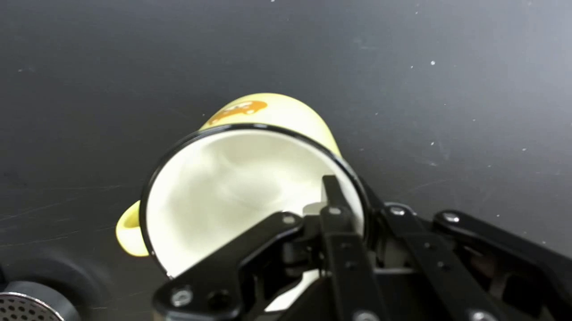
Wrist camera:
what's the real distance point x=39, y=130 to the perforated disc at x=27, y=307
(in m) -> Roughly 0.152 meters
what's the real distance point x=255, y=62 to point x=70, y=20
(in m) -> Roughly 0.135 meters
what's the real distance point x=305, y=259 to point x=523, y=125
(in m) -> Roughly 0.221 meters
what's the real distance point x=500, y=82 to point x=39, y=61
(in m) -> Roughly 0.339 meters
